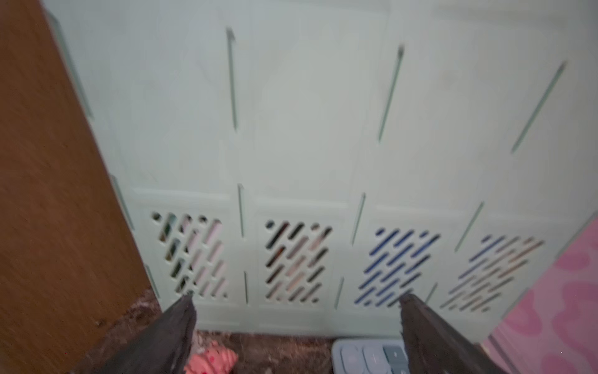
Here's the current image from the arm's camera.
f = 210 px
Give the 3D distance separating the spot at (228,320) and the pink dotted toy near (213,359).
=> about 3.4cm
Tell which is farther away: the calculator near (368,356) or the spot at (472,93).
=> the calculator near (368,356)
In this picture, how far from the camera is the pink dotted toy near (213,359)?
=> about 17.3cm
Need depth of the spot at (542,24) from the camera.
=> about 9.5cm
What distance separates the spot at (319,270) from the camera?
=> about 17.4cm
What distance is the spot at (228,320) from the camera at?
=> about 20.5cm
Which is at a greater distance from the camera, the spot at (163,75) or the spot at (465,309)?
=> the spot at (465,309)
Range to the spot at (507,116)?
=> about 11.3cm
